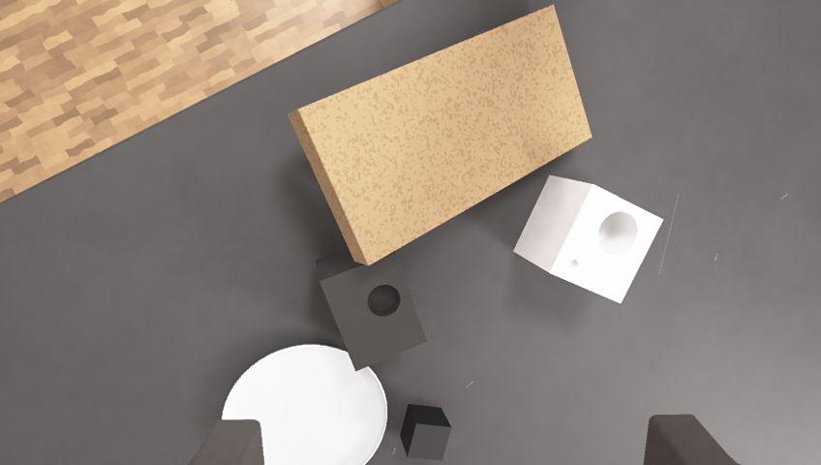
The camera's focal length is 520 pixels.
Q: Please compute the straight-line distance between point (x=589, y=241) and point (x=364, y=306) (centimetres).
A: 18 cm
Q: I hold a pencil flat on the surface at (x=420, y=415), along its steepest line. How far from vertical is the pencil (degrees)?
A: 0°
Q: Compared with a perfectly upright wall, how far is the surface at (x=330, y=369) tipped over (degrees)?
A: 90°
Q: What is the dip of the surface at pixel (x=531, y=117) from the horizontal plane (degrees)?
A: 17°
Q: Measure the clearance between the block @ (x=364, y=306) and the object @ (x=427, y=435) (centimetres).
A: 8 cm
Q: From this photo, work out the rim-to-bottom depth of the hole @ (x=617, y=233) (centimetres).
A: 3 cm
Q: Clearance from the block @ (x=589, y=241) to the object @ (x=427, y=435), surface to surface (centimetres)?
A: 16 cm
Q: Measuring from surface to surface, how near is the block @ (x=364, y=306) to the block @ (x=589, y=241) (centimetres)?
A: 10 cm
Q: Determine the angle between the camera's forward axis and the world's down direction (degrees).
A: 18°
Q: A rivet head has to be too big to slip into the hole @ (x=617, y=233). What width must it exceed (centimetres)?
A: 3 cm
